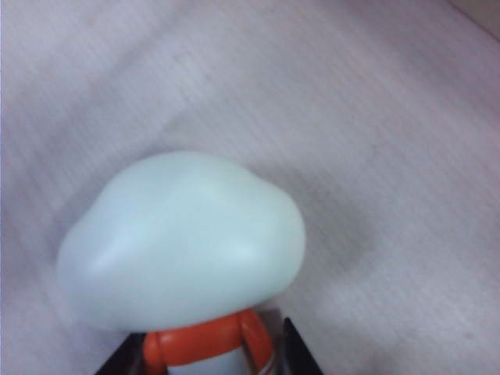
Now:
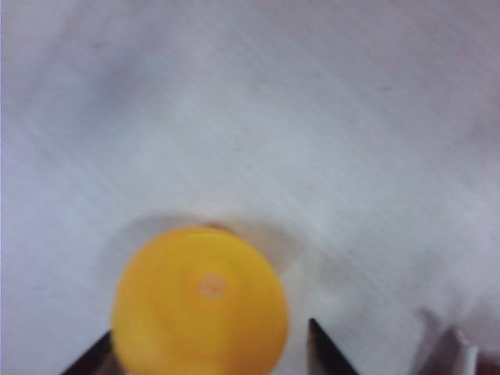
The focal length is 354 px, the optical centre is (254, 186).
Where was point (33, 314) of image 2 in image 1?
out of view
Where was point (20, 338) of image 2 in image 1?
out of view
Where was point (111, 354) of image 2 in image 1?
on the gripper
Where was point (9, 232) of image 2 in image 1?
out of view
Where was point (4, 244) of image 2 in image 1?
out of view
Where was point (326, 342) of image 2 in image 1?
on the gripper
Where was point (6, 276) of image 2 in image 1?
out of view
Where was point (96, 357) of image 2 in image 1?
on the gripper
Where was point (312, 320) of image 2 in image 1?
on the gripper
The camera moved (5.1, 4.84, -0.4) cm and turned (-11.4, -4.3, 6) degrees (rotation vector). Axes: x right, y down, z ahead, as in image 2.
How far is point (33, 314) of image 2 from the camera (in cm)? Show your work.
Same point in image 1: out of view, so can't triangulate
Estimated depth: about 12.9 cm
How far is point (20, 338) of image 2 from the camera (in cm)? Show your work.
Same point in image 1: out of view, so can't triangulate
Estimated depth: about 13.1 cm
